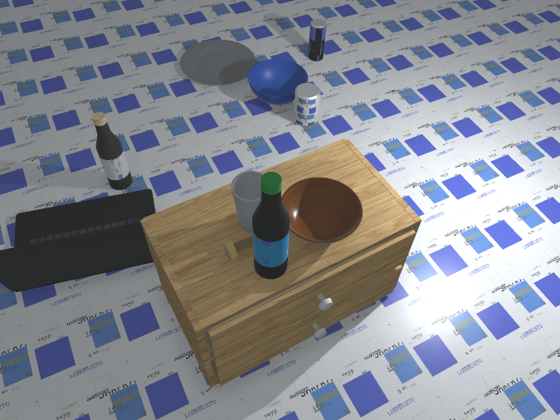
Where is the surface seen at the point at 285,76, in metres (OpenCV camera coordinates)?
(0.019, -0.431, 1.636)

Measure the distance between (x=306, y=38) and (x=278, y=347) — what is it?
1.19 metres

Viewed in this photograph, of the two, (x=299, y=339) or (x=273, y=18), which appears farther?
(x=273, y=18)

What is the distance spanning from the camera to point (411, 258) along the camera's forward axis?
4.075 feet

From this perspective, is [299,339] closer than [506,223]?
Yes

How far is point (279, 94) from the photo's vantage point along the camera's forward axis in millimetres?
1613

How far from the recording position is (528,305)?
1166 millimetres

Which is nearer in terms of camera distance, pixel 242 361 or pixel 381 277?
pixel 242 361

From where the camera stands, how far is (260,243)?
81.5 cm

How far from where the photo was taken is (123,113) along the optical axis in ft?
5.08

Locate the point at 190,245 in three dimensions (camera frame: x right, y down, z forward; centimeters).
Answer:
(-16.4, 6.5, 93.6)

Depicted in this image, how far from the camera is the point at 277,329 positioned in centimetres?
96.8

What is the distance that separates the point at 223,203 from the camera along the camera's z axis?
1.00m

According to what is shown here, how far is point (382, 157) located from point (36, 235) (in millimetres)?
933

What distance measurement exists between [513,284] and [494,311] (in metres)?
0.10

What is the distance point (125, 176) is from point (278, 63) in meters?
0.62

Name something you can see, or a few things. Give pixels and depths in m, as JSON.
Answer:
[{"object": "bottle", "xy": [111, 154], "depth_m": 1.259}, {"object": "can", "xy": [317, 40], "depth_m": 1.660}, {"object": "bowl", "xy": [322, 210], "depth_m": 0.986}]

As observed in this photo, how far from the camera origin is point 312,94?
1.45 m
